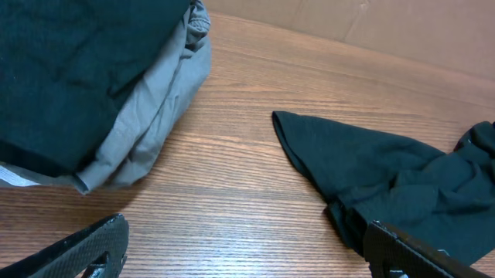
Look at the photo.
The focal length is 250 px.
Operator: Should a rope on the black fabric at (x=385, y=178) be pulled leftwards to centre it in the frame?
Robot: yes
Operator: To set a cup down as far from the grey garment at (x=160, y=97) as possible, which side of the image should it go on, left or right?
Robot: right
